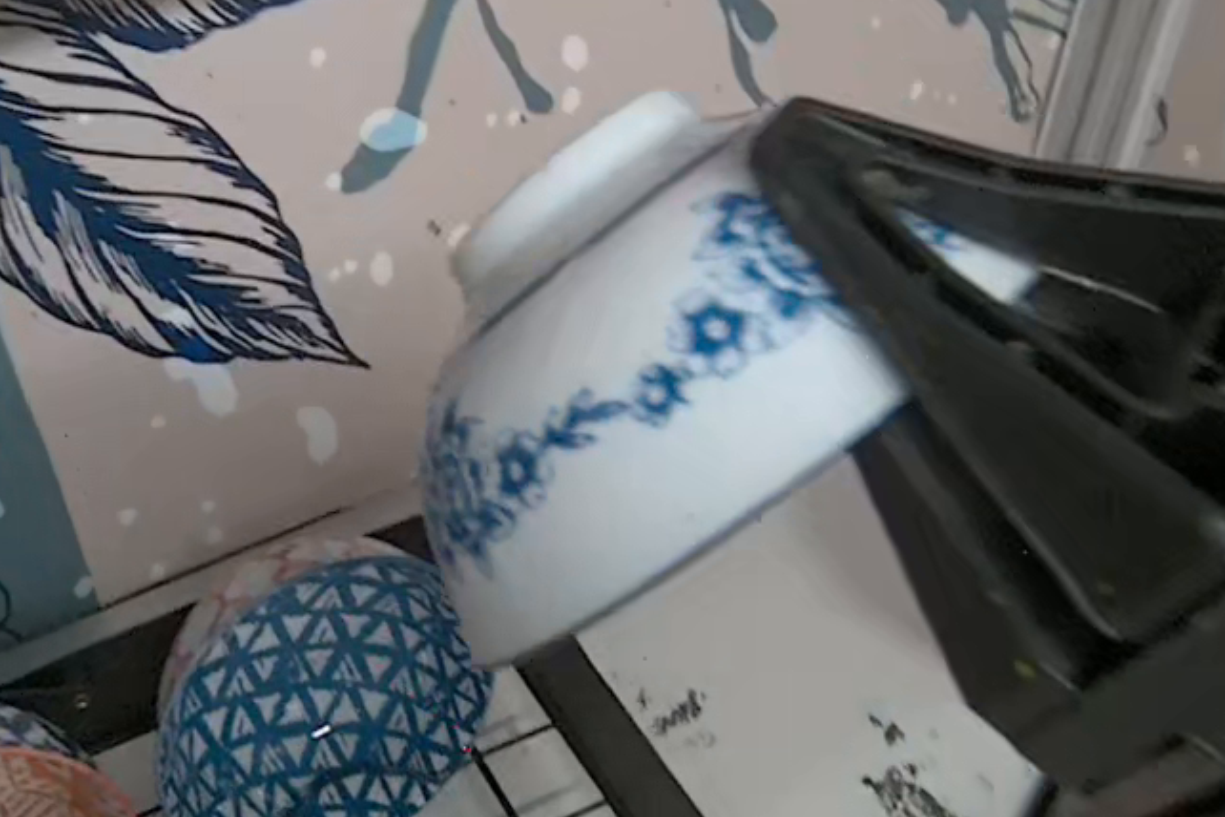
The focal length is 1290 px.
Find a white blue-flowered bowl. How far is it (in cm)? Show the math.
Position in the image: (638, 377)
Edges: (421, 474), (802, 250)
Size in the image = sqrt((802 - 421)^2 + (474 - 250)^2) = 442 px
True size ≈ 6.5 cm
Distance = focal length * true size / size in the image = 1290 * 6.5 / 442 = 19.0 cm
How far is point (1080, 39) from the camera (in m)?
0.687
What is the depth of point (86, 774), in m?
0.377
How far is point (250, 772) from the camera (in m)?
0.407
